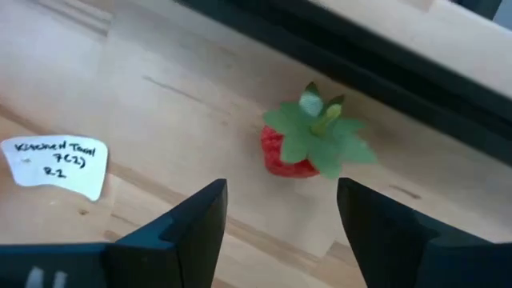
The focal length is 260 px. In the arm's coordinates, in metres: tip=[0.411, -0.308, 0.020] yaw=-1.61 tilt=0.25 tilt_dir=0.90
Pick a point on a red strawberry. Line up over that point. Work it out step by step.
Red strawberry: at (273, 142)
Going straight down, the gripper lands at: (289, 179)
Error right in the image ≈ -0.007 m
Error up in the image ≈ 0.019 m
Image right, in the arm's axes = (cos(yaw), sin(yaw)) = (cos(-1.61), sin(-1.61)) = (-0.039, -0.999)
Image up, in the arm's axes = (-sin(yaw), cos(yaw)) = (0.999, -0.039)
Move = error right × image right + error up × image up = -0.007 × (-0.039, -0.999) + 0.019 × (0.999, -0.039) = (0.019, 0.006) m
New position = tip + move = (0.411, -0.308) + (0.019, 0.006) = (0.430, -0.302) m
Distance to move = √(0.019² + 0.006²) = 0.01992 m
Lined up before the move (within 0.02 m)? 0.01992 < 0.02, so yes
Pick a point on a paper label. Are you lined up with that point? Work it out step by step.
Paper label: at (59, 160)
Going straight down, the gripper lands at: (289, 179)
Error right in the image ≈ -0.126 m
Error up in the image ≈ 0.002 m
Image right, in the arm's axes = (cos(yaw), sin(yaw)) = (cos(-1.61), sin(-1.61)) = (-0.039, -0.999)
Image up, in the arm's axes = (-sin(yaw), cos(yaw)) = (0.999, -0.039)
Move = error right × image right + error up × image up = -0.126 × (-0.039, -0.999) + 0.002 × (0.999, -0.039) = (0.007, 0.126) m
New position = tip + move = (0.411, -0.308) + (0.007, 0.126) = (0.418, -0.182) m
Distance to move = √(0.007² + 0.126²) = 0.126 m
Lined up (within 0.02 m)? 0.126 ≥ 0.02, so no
